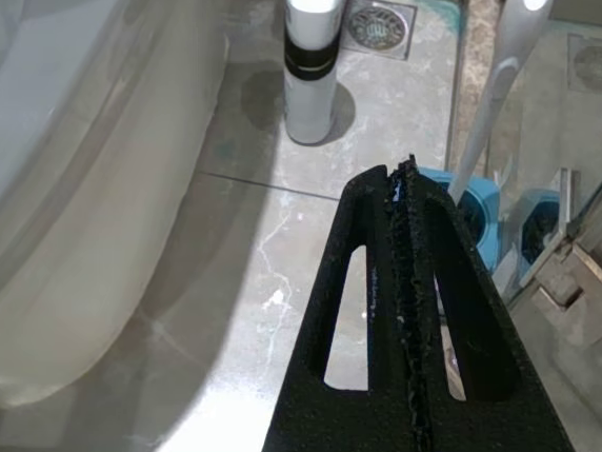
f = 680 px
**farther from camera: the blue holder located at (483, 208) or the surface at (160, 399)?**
The surface at (160, 399).

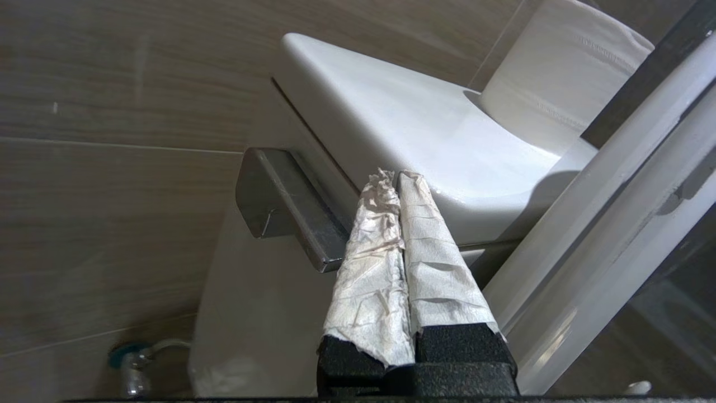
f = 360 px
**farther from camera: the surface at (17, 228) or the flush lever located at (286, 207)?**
The surface at (17, 228).

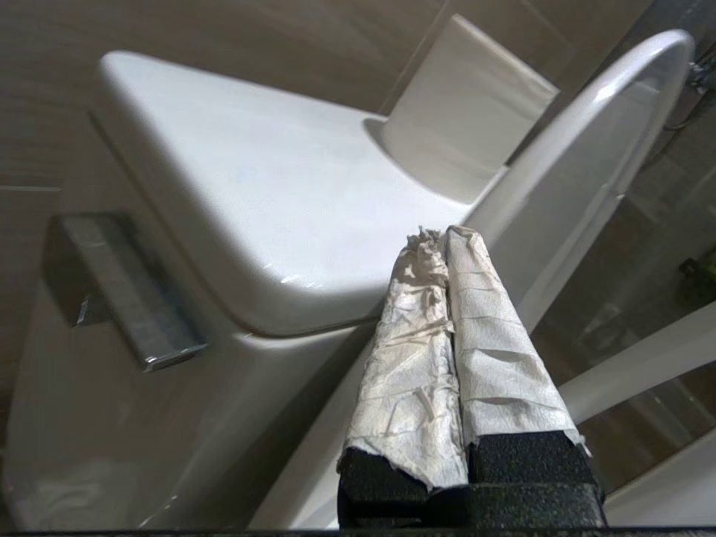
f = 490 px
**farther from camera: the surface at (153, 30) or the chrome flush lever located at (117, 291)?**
The surface at (153, 30).

